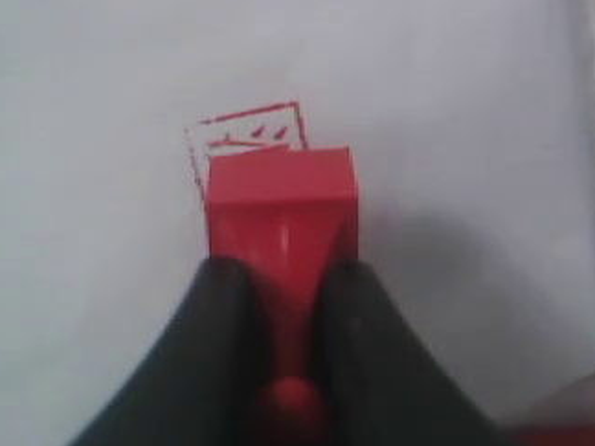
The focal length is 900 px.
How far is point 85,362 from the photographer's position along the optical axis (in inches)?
6.56

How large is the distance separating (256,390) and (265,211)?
0.026 metres

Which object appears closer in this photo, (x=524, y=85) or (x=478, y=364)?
(x=524, y=85)

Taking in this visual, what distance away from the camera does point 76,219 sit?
0.154m

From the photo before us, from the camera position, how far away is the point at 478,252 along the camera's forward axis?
0.162 m

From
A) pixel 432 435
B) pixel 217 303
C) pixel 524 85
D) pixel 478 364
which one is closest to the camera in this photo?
pixel 432 435

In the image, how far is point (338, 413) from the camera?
0.290 feet

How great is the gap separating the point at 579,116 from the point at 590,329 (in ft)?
0.138

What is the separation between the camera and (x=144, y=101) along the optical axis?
0.479 feet

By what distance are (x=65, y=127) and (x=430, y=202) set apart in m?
0.063

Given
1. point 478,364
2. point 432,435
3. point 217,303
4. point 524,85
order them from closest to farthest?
point 432,435 < point 217,303 < point 524,85 < point 478,364

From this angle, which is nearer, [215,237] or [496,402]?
[215,237]

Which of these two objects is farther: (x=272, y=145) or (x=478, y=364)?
(x=478, y=364)

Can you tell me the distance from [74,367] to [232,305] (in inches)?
2.78

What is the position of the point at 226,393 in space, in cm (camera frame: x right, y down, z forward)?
(-0.7, 1.7, 9.3)

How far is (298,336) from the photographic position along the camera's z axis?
0.109 m

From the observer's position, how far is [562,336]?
0.563 ft

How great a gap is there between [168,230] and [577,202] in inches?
2.81

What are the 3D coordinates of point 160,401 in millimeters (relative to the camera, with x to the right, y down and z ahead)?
(-13, 17, 91)

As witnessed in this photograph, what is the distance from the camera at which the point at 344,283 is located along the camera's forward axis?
0.110 meters

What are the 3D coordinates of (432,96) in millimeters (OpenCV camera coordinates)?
(22, -21, 149)

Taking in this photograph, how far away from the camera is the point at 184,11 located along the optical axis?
0.140 m

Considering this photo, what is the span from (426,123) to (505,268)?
32mm
